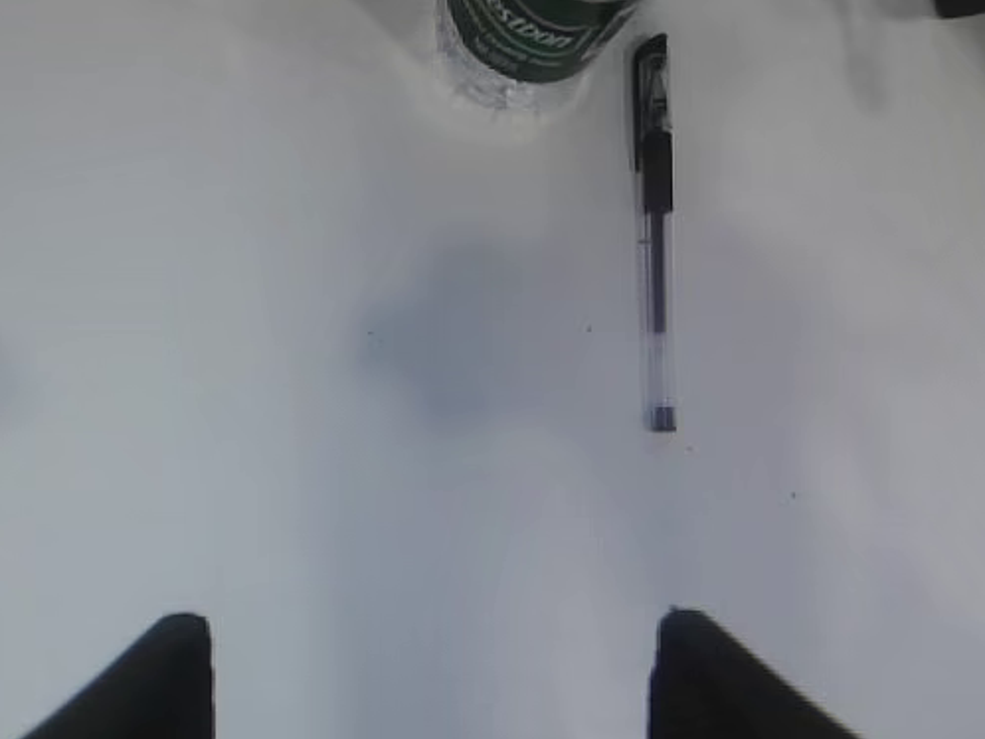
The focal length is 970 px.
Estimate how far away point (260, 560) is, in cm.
33.2
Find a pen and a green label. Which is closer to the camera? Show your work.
Pen: pixel (649, 62), depth ≈ 37.4 cm
Green label: pixel (531, 32), depth ≈ 30.5 cm
Compare the depths: 30.5 < 37.4
Closer to the camera: green label
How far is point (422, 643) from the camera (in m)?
0.341
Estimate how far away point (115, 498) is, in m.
0.324
